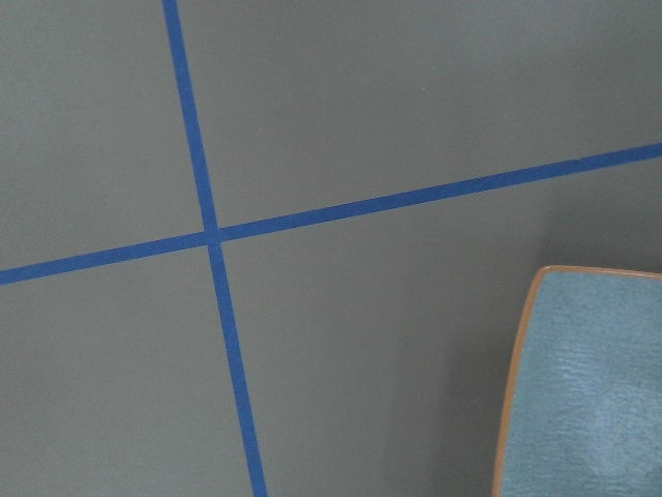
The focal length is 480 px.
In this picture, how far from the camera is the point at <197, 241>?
~34.4 centimetres

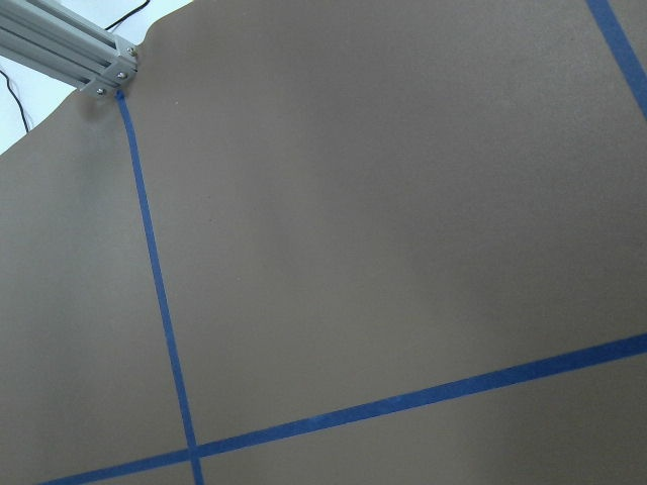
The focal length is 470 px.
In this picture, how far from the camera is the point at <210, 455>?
~38.7 centimetres

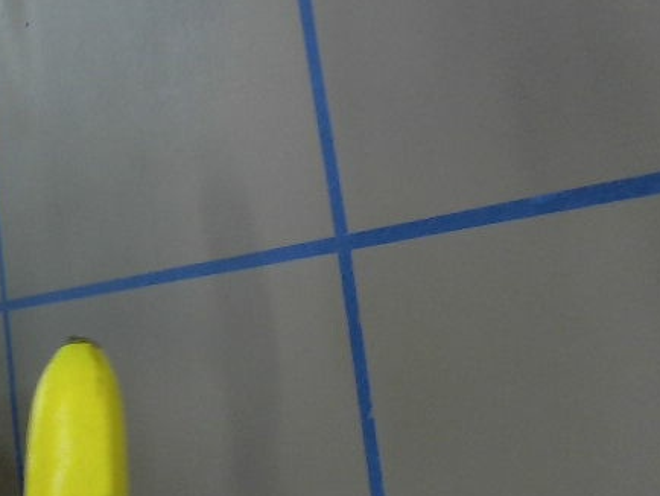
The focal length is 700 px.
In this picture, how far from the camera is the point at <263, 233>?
~46.0 centimetres

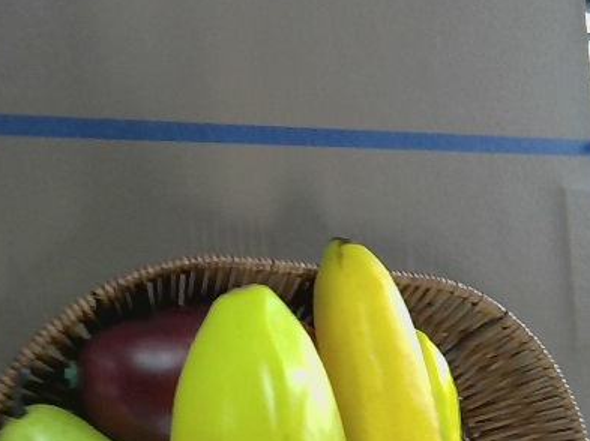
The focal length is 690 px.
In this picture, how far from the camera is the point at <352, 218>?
~38.2 centimetres

